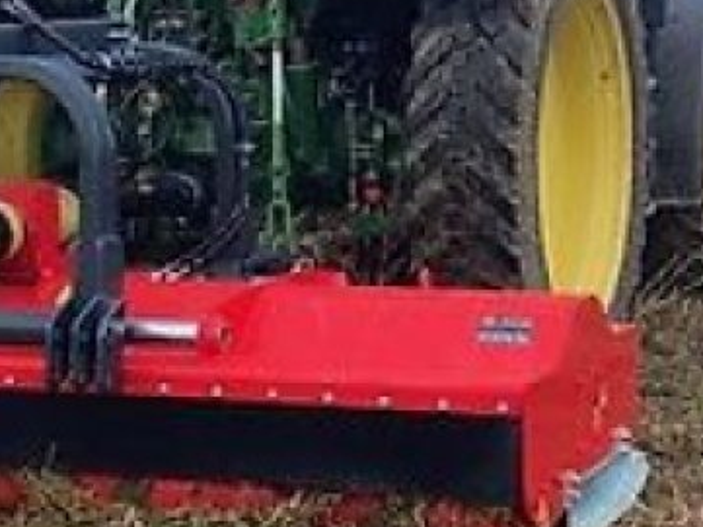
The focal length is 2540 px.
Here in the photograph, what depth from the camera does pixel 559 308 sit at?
4.20 meters

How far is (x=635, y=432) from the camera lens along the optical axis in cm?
500

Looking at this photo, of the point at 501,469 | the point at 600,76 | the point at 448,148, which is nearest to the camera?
the point at 501,469

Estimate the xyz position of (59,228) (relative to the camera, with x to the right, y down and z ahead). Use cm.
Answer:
(-52, -6, 446)

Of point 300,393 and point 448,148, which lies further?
point 448,148

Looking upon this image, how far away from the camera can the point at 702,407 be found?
5409 millimetres

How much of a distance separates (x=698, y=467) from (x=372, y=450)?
94 centimetres

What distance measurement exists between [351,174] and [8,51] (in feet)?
3.64

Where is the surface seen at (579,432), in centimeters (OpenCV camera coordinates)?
(38, 28, 426)

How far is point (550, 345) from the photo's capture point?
416cm

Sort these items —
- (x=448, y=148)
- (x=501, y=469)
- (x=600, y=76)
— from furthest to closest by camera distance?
(x=600, y=76)
(x=448, y=148)
(x=501, y=469)

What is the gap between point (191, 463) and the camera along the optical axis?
4.24m

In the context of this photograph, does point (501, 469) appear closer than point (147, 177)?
Yes

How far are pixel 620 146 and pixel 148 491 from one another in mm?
1916

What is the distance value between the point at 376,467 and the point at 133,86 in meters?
1.11

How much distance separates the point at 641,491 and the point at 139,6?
1537mm

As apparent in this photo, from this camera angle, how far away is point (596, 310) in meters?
4.30

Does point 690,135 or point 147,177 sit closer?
point 147,177

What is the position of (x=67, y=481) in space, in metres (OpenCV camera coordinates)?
(-0.48, 0.37, 4.30)

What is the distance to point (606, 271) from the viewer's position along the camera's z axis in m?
5.80

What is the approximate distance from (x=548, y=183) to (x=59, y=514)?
5.70 feet

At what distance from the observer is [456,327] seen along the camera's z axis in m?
4.19

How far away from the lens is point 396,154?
5.32 metres
